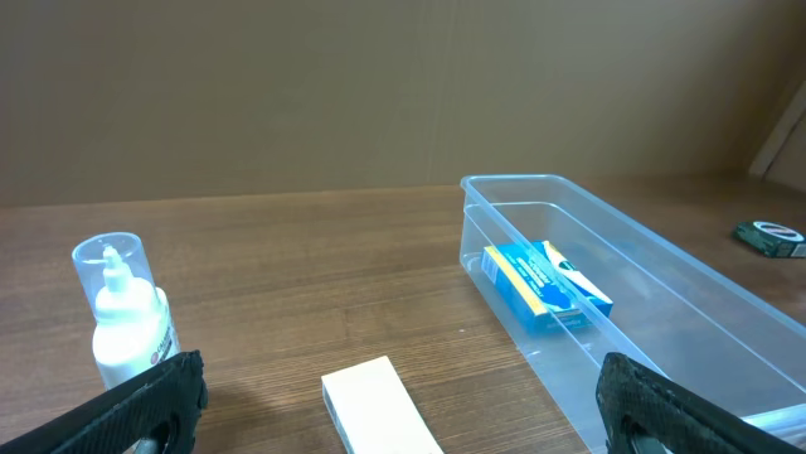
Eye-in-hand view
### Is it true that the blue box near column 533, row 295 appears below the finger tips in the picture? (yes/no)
No.

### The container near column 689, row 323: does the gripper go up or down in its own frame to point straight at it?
Down.

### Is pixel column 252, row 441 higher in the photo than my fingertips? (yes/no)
No.

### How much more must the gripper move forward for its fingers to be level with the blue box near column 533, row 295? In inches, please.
8.1 inches.

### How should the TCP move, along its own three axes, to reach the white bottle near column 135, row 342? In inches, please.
Left 5.4 inches, down 2.8 inches and forward 3.5 inches.

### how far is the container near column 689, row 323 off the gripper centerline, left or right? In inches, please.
Right 9.0 inches.

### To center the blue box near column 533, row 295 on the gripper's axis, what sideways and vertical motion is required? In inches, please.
Right 4.2 inches and down 4.9 inches.

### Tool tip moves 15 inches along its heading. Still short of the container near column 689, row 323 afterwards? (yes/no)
No.

